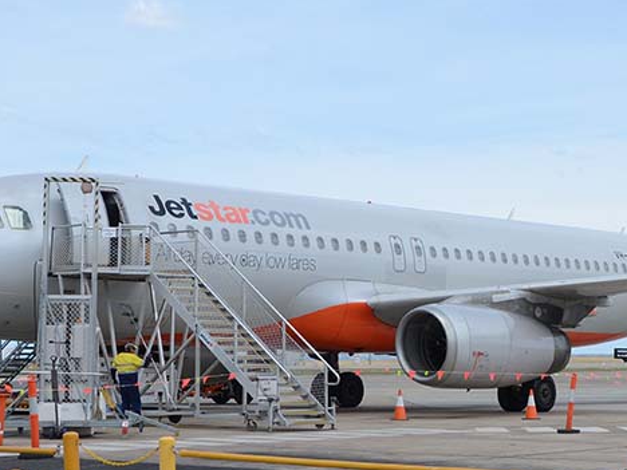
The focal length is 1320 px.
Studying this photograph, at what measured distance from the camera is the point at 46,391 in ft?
65.2

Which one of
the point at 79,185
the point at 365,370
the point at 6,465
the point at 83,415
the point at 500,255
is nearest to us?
the point at 6,465

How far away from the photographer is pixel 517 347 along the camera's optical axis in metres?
23.9

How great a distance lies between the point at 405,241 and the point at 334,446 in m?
11.0

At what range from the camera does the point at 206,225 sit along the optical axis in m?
23.2

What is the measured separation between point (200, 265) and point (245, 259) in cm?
116

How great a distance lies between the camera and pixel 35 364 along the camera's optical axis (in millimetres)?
21980

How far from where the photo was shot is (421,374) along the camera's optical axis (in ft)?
76.0

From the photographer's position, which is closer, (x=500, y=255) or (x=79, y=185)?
(x=79, y=185)

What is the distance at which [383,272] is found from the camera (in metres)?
26.2

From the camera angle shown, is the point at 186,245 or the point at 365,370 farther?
the point at 365,370

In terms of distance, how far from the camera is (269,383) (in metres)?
19.9

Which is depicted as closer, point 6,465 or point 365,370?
point 6,465

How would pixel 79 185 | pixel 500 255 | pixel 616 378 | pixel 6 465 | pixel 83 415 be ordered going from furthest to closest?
pixel 616 378 → pixel 500 255 → pixel 79 185 → pixel 83 415 → pixel 6 465

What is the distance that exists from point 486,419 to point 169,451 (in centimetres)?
1657

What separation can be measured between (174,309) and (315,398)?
2622 mm

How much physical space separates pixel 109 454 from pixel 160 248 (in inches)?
275

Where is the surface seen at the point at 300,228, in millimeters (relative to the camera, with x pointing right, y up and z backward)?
(-232, 126, -24860)

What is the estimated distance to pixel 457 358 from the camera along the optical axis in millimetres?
22624

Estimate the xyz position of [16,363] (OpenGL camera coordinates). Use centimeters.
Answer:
(-506, -220, -2334)

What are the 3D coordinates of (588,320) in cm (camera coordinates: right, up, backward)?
(616, -193, -2937)

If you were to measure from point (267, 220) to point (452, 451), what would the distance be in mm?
9504

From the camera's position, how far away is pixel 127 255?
2193cm
